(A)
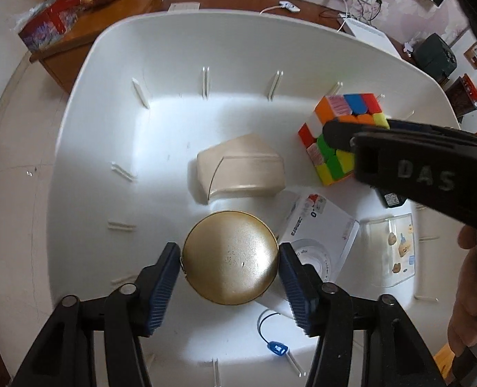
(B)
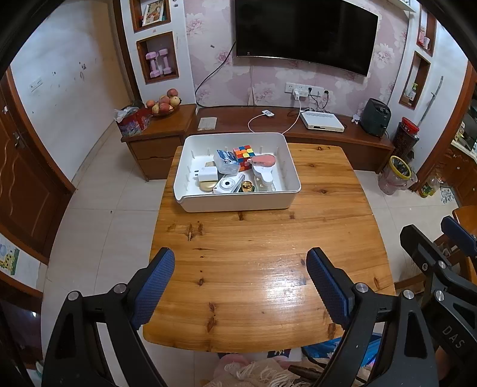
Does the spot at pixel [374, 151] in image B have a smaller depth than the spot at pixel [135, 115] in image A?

No.

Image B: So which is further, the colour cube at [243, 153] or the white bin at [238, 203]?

The colour cube.

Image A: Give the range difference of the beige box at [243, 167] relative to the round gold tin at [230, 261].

3.4 centimetres.

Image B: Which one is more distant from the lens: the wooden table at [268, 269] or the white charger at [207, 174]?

The white charger.

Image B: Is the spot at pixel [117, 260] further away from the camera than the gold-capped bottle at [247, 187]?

Yes.

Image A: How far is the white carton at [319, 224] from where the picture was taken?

13.8 centimetres.

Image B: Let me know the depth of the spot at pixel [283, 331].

29.5 centimetres.

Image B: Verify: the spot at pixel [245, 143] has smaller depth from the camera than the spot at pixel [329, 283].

No.

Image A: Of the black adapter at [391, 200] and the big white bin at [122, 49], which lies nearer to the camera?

The big white bin.

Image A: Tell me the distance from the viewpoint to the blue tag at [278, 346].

13.1 centimetres.

